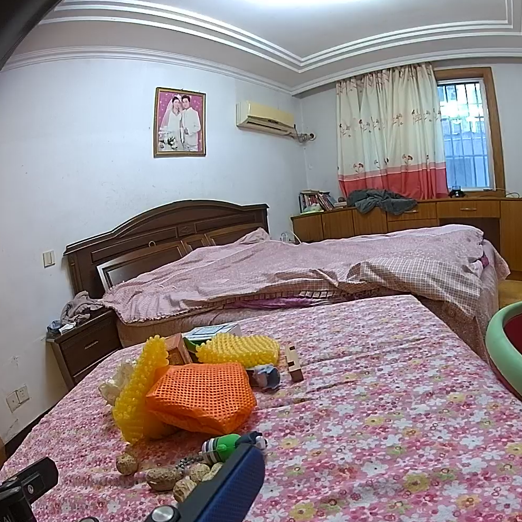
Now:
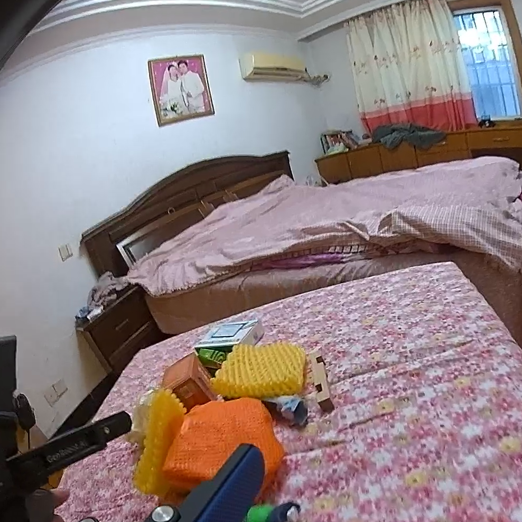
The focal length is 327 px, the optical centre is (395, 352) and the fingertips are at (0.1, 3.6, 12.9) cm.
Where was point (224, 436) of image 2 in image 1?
[207, 380]
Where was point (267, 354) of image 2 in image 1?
[246, 339]
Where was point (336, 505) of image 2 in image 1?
[301, 442]
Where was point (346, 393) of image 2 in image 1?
[314, 370]
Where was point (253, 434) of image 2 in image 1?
[233, 381]
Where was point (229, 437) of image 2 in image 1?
[212, 382]
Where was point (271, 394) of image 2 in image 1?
[249, 364]
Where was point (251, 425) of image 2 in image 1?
[231, 375]
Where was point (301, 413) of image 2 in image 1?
[274, 378]
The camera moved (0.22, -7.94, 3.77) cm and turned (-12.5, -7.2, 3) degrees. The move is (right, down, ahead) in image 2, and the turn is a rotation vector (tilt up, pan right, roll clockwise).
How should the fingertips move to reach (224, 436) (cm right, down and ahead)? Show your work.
In image 1: (207, 380)
Lens distortion: noticeable, but triangulation still works here
Without the rotation = (207, 380) rotated by (12.5, 7.2, -3) degrees = (258, 317)
Disparity in y = 317 - 436 = -119 px
Pixels from centre = 317 - 352 = -35 px
Depth = (focal length * move down - pixels from centre * move ahead) / disparity = (327 * (-7.94) - (-35) * 3.77) / (-119) = (-2596.38 - (-131.95)) / (-119) = -2464.43 / (-119) = 20.7 cm
Right of the camera ~ -12.4 cm
Down from the camera ~ 6.1 cm
Offset = (right, down, depth) - fingertips = (-12.4, 6.1, 20.7) - (0.1, 3.6, 12.9) = (-12.5, 2.5, 7.8) cm
Would closing now pinch that exact spot? no
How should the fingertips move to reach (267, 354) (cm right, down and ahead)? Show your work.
In image 1: (246, 339)
Lens distortion: noticeable, but triangulation still works here
Without the rotation = (246, 339) rotated by (12.5, 7.2, -3) degrees = (287, 275)
Disparity in y = 275 - 354 = -79 px
Pixels from centre = 275 - 352 = -77 px
Depth = (focal length * move down - pixels from centre * move ahead) / disparity = (327 * (-7.94) - (-77) * 3.77) / (-79) = (-2596.38 - (-290.29)) / (-79) = -2306.09 / (-79) = 29.2 cm
Right of the camera ~ -12.1 cm
Down from the camera ~ 0.2 cm
Offset = (right, down, depth) - fingertips = (-12.1, 0.2, 29.2) - (0.1, 3.6, 12.9) = (-12.2, -3.4, 16.3) cm
Would closing now pinch that exact spot? no
